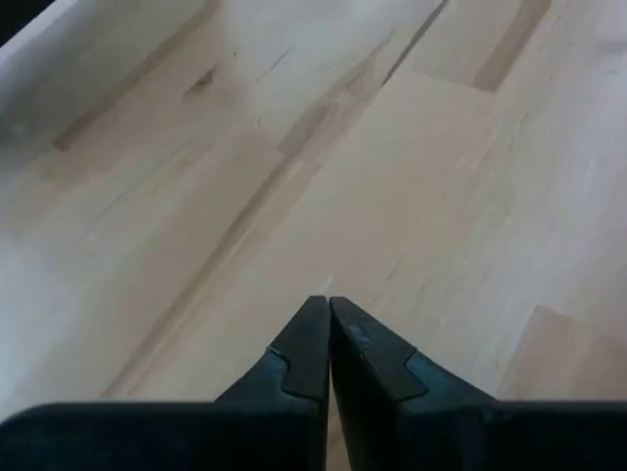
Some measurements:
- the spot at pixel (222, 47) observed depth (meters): 0.223
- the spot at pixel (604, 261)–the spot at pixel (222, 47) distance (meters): 0.196
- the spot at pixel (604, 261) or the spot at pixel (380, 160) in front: spot at pixel (604, 261)
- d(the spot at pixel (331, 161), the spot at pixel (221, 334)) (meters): 0.079
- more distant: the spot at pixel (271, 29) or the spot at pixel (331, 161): spot at pixel (271, 29)
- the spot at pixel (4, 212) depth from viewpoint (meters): 0.183
